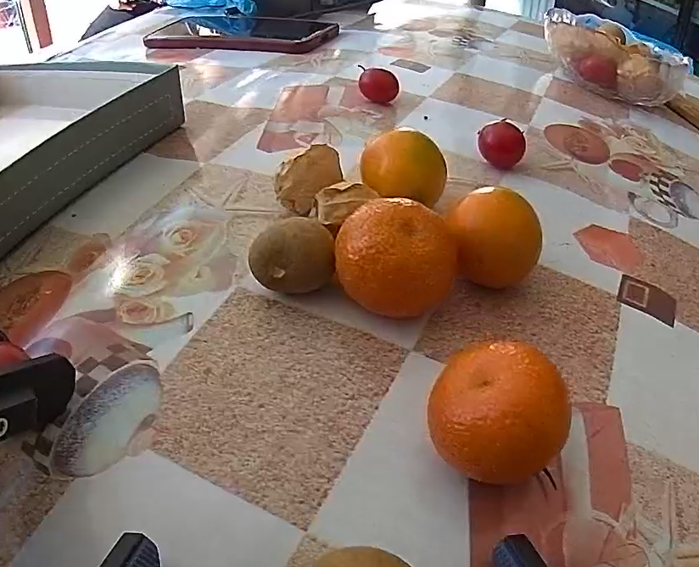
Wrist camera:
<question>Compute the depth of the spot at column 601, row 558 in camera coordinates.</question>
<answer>108 mm</answer>
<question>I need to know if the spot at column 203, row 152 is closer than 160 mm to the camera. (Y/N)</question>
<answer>N</answer>
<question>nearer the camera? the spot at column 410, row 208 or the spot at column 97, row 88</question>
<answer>the spot at column 410, row 208</answer>
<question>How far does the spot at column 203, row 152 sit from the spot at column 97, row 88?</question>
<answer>106 mm</answer>
